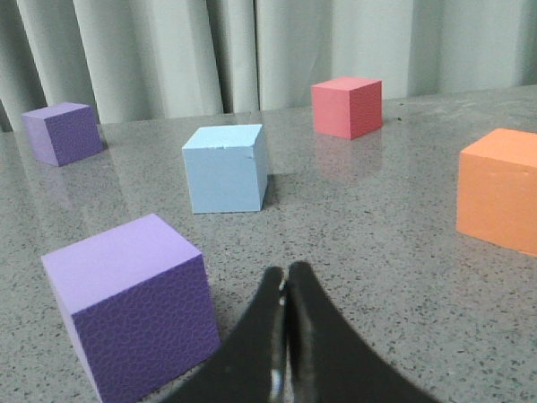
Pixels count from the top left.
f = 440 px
Q: lateral offset of the orange cube located at (x=515, y=173) from the end effector's fingertips. Use a full sentence.
The sideways correction needed to align the end effector with the orange cube located at (x=515, y=173) is 13.9cm to the right.
Robot, how far forward along the gripper's pointing direction is the pink cube located at (x=347, y=102) from your fingertips? Use a full sentence.
The along-axis distance from the fingertips to the pink cube located at (x=347, y=102) works out to 41.2cm.
For the pink cube located at (x=347, y=102), what's the left/right correction for the gripper? Use a full sentence.
Laterally, the pink cube located at (x=347, y=102) lies away from the gripper tips by 6.7cm to the right.
How deep is the orange cube located at (x=515, y=173) relative to the fingertips, in the gripper's pointing direction? Use a full sentence.
The approach-axis offset between the TCP and the orange cube located at (x=515, y=173) is 16.3cm.
What about the purple cube located at (x=130, y=286), within 6.8cm of the jaw tips? Return a boolean.
false
